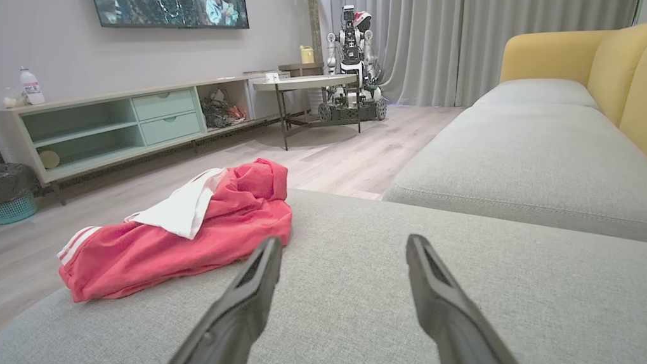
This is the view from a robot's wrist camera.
Estimate the distance from the camera to the surface at <239, 144>. Measure in centimeters. A rough figure will do. 268
Between the surface at <602, 172> and the surface at <46, 333>, which is further from where the shot was taken? surface at <602, 172>
Please tell me the depth of the surface at <438, 325> as seen from the camera. Measure in centimeters. A rough figure will do. 8
Verify: the surface at <396, 20> has smaller depth from the camera than the surface at <241, 115>. True or false? False.
